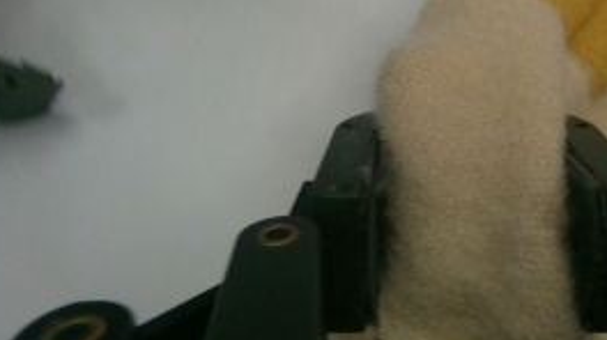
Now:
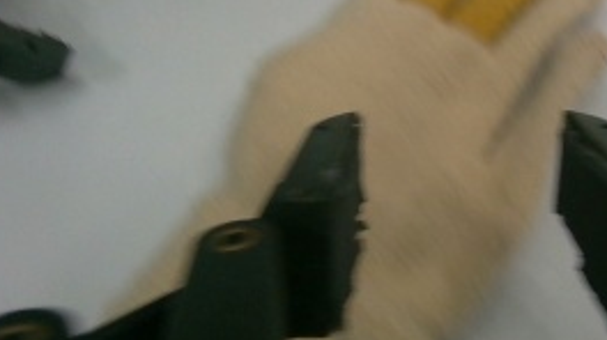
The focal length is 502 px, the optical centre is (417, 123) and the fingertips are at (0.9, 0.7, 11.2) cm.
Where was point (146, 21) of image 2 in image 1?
[150, 44]
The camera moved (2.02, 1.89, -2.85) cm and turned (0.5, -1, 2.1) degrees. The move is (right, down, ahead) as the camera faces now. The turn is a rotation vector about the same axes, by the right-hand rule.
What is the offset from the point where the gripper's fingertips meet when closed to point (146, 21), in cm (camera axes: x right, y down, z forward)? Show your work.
Same point in image 1: (150, 44)
Lens distortion: small
Corrected for the turn = (150, 44) rotated by (-0.5, 1, -2.1) degrees = (159, 59)
Disparity in y = 59 - 21 = 38 px
Pixels from centre = 59 - 123 = -64 px
Depth = (focal length · move down - pixels from centre · move ahead) / disparity = (502 · 1.89 - (-64) · (-2.85)) / 38 = (948.78 - 182.4) / 38 = 766.38 / 38 = 20.2 cm
Right of the camera = (x - centre x) · depth / focal length = (146 - 417) · 20.2 / 502 = -10.9 cm
Down from the camera = (y - centre y) · depth / focal length = (21 - 123) · 20.2 / 502 = -4.1 cm
Offset = (right, down, depth) - fingertips = (-10.9, -4.1, 20.2) - (0.9, 0.7, 11.2) = (-11.8, -4.8, 9.0) cm
Between the fingers? no
